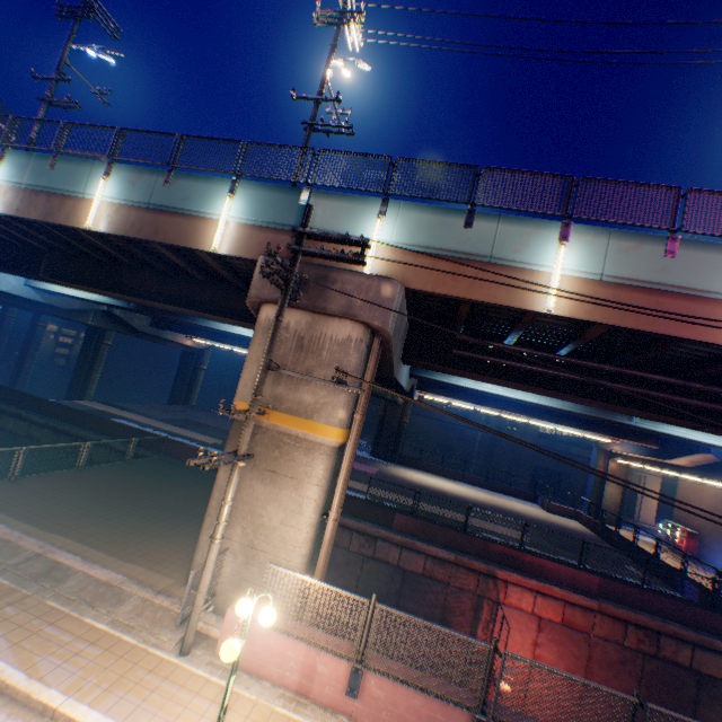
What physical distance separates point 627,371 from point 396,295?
324 inches

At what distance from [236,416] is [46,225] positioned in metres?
11.5

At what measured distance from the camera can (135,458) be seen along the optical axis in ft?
59.8

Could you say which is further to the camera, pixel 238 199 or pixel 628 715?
pixel 238 199

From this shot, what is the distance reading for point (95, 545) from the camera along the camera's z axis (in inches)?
398

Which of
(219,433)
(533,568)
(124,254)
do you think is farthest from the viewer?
(219,433)

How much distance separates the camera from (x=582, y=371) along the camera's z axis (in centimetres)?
1227

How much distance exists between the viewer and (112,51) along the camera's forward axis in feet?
52.6

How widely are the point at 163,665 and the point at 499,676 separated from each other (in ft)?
20.9

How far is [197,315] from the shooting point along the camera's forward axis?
16688mm

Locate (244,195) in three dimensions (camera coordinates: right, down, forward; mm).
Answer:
(-3757, -5318, 11617)

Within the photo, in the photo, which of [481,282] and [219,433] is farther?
[219,433]

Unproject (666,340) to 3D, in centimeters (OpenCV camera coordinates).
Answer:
(787, -54, 931)

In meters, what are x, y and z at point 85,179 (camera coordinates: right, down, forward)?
(-9.87, -6.48, 12.91)

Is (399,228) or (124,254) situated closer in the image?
(399,228)

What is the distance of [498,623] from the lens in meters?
15.9

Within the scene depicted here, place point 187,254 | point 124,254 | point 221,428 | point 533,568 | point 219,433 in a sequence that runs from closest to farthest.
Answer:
point 187,254 < point 124,254 < point 533,568 < point 219,433 < point 221,428

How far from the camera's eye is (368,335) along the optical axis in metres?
9.65

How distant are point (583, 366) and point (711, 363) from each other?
10.2 ft

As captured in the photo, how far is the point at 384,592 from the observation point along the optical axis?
17.0 m

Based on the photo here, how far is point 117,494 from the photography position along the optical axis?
45.0 ft

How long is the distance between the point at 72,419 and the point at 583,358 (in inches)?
1054

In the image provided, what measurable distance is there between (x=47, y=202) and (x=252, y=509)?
13393 mm
